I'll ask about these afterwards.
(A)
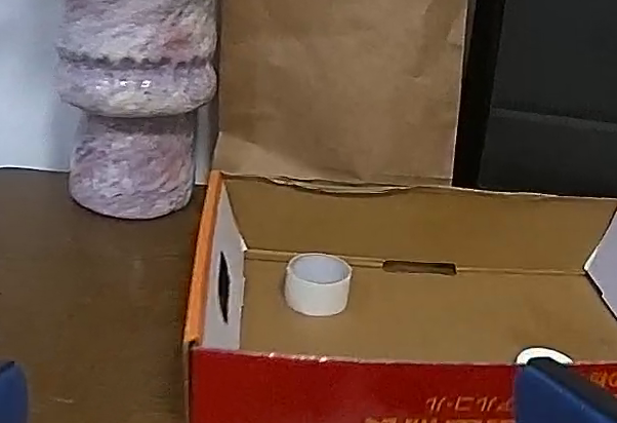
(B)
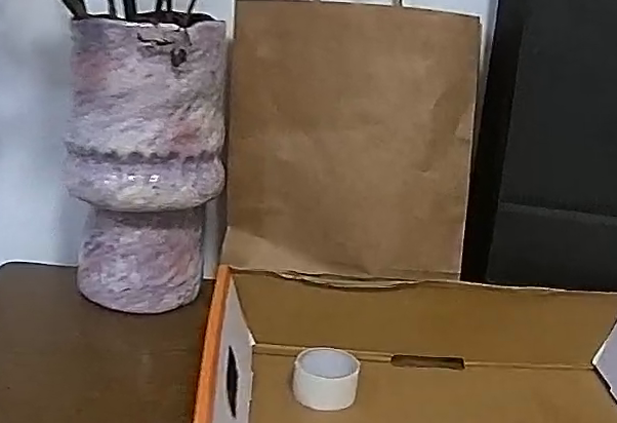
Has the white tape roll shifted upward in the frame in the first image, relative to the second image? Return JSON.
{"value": "yes"}

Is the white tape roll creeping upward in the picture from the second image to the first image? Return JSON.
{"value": "yes"}

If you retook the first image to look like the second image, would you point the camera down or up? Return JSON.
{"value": "up"}

